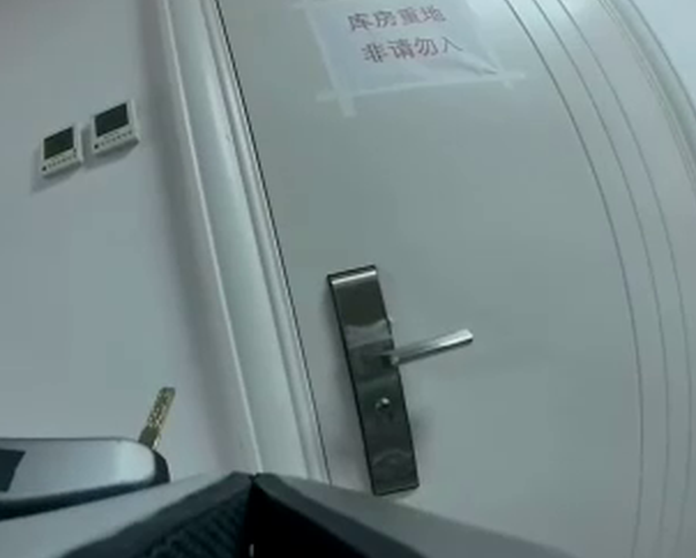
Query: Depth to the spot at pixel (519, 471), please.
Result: ~49.8 cm
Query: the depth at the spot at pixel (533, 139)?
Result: ~57.0 cm
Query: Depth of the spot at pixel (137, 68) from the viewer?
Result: ~49.4 cm
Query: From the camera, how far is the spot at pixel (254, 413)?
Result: ~44.1 cm
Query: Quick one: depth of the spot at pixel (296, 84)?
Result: ~52.9 cm
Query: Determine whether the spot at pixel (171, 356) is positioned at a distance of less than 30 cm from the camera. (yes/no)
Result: no
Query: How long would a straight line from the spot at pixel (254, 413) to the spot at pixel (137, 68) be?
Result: ~62.5 cm
